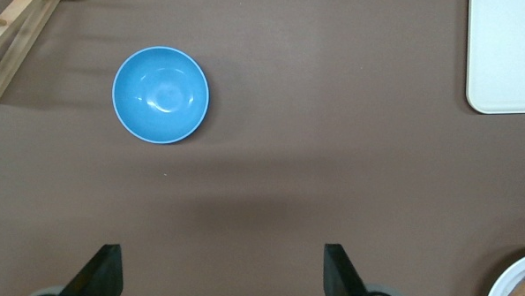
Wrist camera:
(1) how far is the blue bowl at (x=161, y=91) off the gripper centerline, left or right?
Solution: Left by 11.8 cm
(2) I'd like the distance from the camera to the blue bowl at (x=161, y=91).
Solution: 51.5 cm
